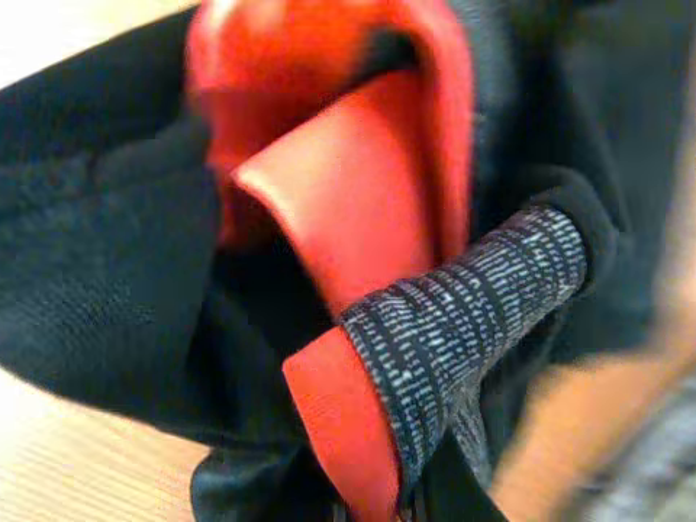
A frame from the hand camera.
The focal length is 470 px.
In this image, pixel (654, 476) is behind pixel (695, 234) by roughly 5.2 centimeters.
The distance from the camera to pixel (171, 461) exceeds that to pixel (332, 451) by 13.0 centimeters.
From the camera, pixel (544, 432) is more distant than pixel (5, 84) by 16.4 centimeters.
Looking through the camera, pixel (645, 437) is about 32.8 centimeters away.
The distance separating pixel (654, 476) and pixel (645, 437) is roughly 2.6 centimeters.
